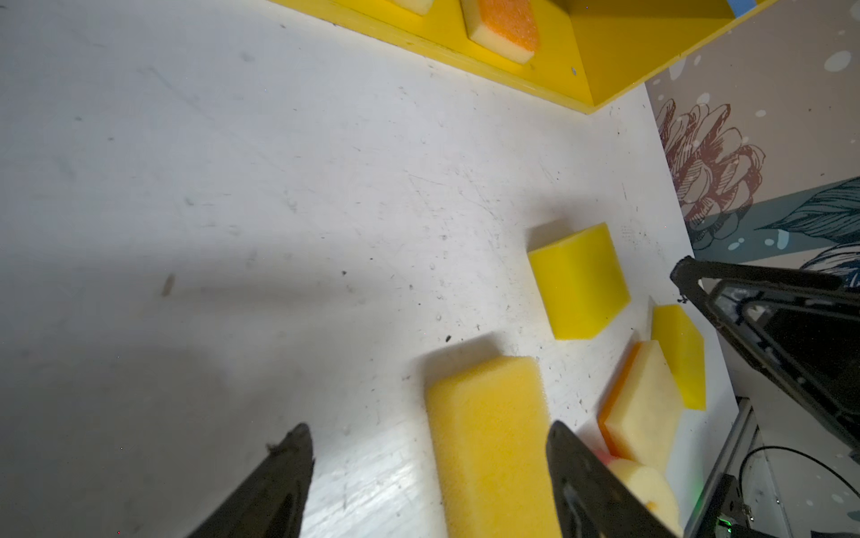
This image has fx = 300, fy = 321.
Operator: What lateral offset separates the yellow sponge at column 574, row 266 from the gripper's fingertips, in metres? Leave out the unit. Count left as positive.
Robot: -0.113
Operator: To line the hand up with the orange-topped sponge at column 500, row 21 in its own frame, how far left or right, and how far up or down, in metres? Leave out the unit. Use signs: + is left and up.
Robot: -0.058, 0.138
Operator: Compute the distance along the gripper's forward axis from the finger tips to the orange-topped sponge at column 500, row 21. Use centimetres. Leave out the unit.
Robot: 21.9
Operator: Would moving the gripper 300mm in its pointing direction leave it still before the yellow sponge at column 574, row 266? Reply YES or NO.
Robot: NO
